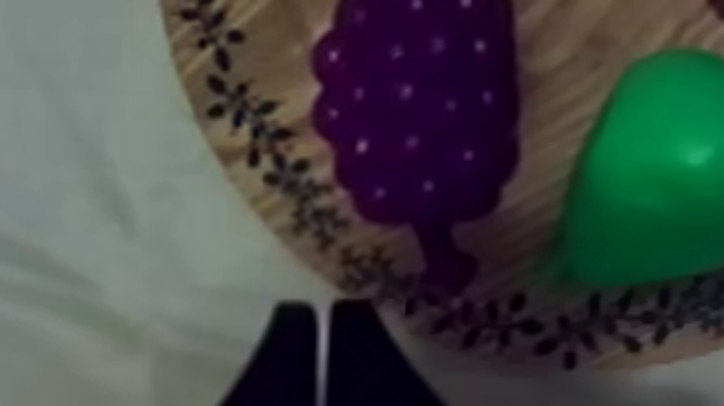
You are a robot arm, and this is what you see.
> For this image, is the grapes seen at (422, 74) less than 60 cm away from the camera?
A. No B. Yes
B.
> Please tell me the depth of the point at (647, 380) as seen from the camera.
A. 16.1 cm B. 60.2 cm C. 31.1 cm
C.
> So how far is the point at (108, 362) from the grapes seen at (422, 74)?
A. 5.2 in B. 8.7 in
B.
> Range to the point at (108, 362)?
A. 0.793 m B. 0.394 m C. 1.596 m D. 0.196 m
B.
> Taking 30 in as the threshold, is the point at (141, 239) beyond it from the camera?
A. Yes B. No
B.
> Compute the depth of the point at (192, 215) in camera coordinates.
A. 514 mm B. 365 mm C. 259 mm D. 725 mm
B.
